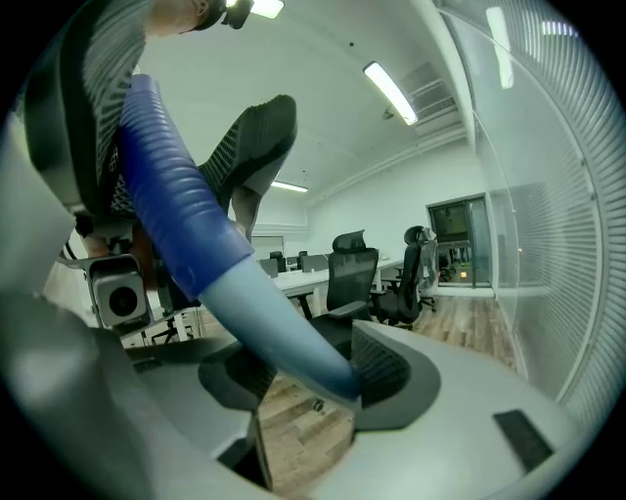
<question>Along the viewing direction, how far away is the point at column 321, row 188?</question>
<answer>5.39 m</answer>
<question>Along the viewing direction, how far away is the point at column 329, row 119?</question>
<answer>2.50 m</answer>
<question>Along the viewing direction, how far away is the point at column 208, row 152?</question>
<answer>2.87 m</answer>
